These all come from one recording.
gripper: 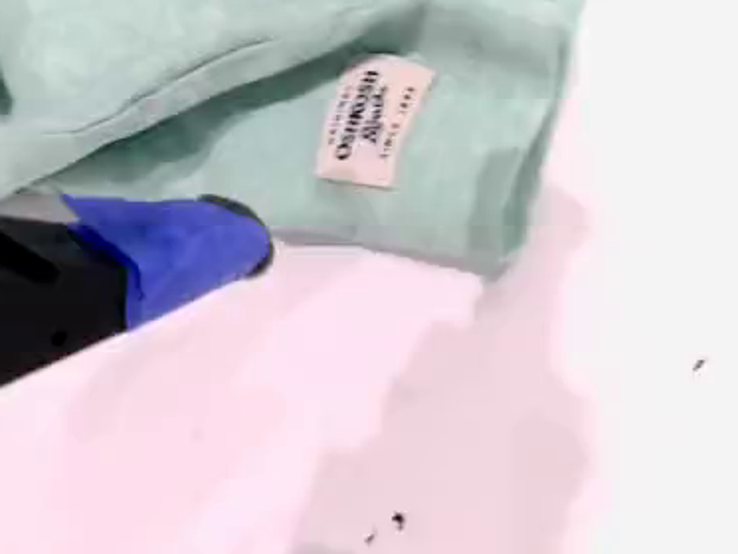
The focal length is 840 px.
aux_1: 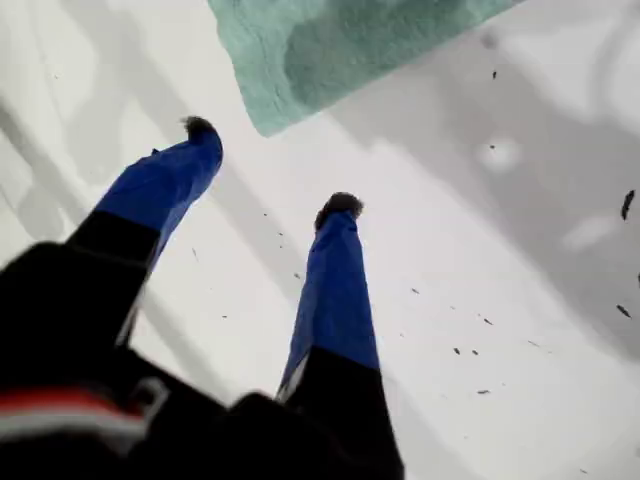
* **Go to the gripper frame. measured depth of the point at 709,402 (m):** 0.137
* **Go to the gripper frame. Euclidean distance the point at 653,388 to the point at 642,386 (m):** 0.002
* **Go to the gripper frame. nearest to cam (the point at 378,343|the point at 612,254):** point at 612,254
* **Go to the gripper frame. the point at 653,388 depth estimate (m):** 0.141
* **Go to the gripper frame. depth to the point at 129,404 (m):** 0.206
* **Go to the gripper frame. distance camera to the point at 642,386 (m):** 0.142
